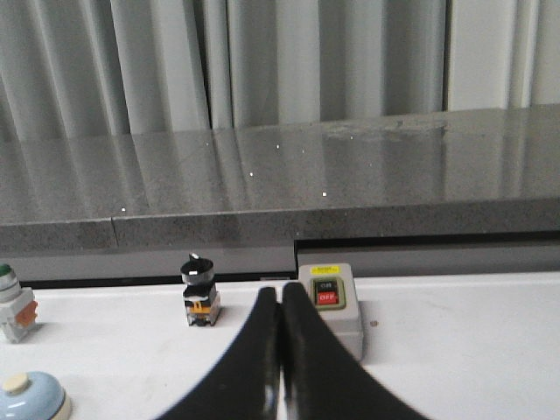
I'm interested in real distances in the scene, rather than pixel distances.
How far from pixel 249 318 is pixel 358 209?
1.369 feet

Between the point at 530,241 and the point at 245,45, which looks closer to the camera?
the point at 530,241

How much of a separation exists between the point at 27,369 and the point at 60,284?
0.181 m

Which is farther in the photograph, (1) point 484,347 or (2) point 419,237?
(2) point 419,237

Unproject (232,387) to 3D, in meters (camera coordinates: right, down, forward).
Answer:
(-0.007, 0.030, 0.069)

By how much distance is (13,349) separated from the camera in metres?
0.459

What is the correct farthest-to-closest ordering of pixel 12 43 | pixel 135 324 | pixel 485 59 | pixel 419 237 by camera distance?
1. pixel 12 43
2. pixel 485 59
3. pixel 419 237
4. pixel 135 324

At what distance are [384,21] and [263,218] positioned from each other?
2.358 feet

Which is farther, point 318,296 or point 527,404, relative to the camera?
point 318,296

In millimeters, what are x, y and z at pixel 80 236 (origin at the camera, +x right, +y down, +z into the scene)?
(-246, 46, 543)

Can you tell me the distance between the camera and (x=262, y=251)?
545mm

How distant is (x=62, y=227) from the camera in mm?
542

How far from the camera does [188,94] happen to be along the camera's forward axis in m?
1.094

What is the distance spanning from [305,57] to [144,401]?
0.894m

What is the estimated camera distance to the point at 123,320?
492mm

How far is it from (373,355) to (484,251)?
0.210 m

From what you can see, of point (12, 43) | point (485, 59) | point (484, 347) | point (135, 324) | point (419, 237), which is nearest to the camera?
point (484, 347)

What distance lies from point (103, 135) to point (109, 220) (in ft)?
2.466

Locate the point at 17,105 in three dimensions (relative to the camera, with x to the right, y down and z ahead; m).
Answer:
(-0.699, -0.254, 1.169)

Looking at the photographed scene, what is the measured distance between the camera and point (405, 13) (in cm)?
102.7

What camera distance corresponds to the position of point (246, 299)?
513 millimetres

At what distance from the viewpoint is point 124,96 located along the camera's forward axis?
1.149 m

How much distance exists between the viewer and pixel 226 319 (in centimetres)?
47.8
